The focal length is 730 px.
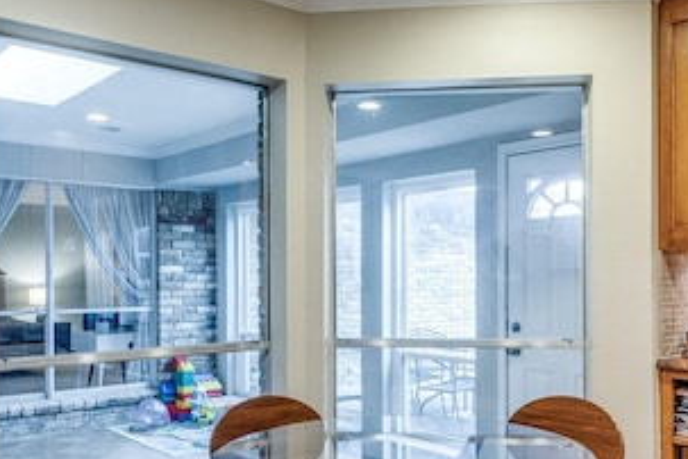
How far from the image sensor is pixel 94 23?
2.70 metres

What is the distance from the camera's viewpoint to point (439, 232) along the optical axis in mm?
3420

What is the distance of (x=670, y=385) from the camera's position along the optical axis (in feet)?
9.49

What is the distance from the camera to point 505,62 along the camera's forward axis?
3.11 meters

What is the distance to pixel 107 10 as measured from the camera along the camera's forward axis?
2734 mm

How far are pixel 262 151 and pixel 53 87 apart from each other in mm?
893

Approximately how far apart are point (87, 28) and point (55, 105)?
1.03 feet

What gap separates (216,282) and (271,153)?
0.62 metres

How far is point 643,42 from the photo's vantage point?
9.94ft

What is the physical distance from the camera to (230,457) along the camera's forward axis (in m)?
2.14

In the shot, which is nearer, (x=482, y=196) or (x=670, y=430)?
(x=670, y=430)

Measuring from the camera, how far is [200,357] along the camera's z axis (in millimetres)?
3029

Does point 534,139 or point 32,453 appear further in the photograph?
point 534,139

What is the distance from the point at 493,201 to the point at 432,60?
0.69m

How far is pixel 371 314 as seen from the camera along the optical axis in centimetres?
330

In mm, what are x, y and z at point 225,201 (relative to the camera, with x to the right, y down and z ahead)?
(-514, -112, 3261)

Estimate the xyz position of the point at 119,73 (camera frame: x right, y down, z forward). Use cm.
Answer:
(-86, -58, 292)

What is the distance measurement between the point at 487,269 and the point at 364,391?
31.3 inches

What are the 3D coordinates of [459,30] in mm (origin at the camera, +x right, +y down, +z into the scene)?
(490, -816, 3148)

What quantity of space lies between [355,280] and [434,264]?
0.39 meters
